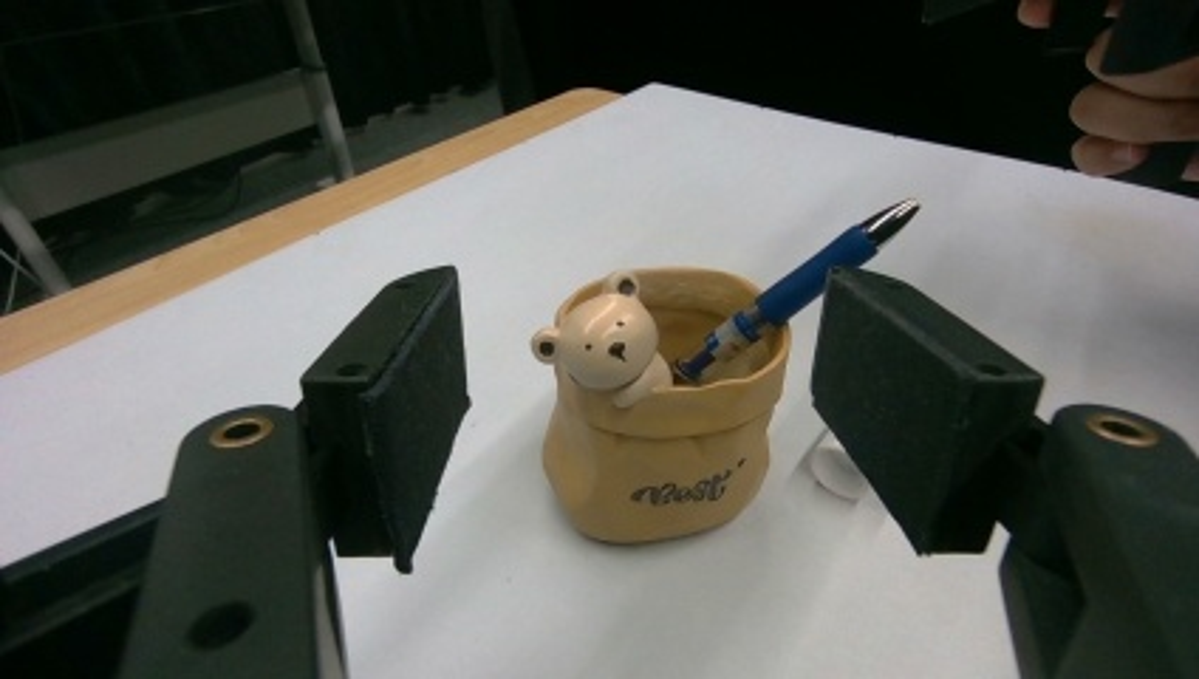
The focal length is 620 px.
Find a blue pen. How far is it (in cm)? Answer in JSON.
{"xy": [855, 247], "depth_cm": 18.2}
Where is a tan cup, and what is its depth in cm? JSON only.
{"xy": [654, 465], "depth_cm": 19.8}
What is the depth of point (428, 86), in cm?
241.6
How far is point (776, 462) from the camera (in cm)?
25.7
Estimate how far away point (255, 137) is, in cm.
166.1
